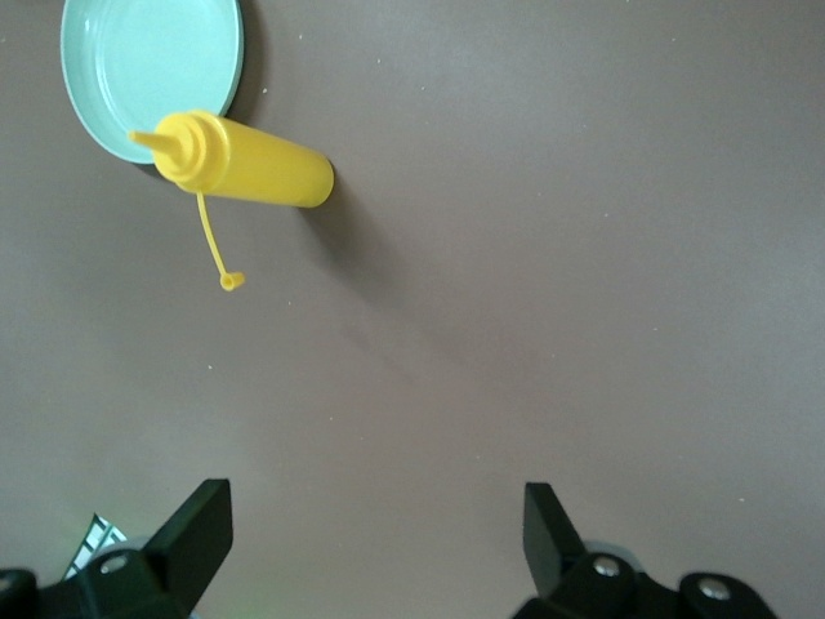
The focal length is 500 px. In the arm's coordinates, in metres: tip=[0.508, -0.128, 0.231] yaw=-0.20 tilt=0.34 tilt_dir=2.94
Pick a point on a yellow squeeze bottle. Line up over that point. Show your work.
Yellow squeeze bottle: pixel (213, 155)
Going straight down, the gripper lands at: (498, 355)
Gap right in the image ≈ -0.136 m
Gap up in the image ≈ 0.136 m
Image right, in the arm's axes = (cos(yaw), sin(yaw)) = (cos(-0.20), sin(-0.20)) = (0.980, -0.199)
Image up, in the arm's axes = (-sin(yaw), cos(yaw)) = (0.199, 0.980)
Move = gap right · image right + gap up · image up = -0.136 · (0.980, -0.199) + 0.136 · (0.199, 0.980) = (-0.106, 0.160) m
Target = tip + move = (0.508, -0.128) + (-0.106, 0.160) = (0.402, 0.032) m
Distance to move = √((-0.106)² + 0.160²) = 0.192 m
Lined up to begin with (within 0.02 m)? 0.192 ≥ 0.02, so no
